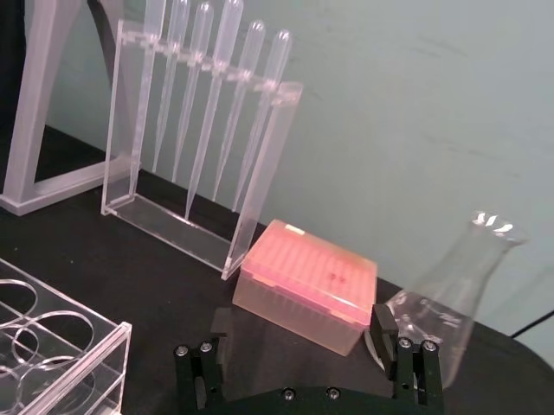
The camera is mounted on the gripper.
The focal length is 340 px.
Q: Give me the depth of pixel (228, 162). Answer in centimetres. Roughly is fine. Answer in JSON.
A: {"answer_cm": 77}
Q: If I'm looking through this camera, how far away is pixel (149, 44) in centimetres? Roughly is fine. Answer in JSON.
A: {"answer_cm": 30}
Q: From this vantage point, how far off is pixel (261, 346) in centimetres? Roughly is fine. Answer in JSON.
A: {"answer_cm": 30}
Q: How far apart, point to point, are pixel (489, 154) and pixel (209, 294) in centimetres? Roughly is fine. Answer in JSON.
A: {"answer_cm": 55}
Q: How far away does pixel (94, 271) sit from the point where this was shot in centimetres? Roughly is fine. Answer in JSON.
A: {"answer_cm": 31}
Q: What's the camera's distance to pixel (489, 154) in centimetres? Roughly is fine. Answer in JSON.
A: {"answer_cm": 60}
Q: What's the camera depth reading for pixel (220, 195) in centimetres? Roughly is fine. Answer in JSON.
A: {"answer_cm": 81}
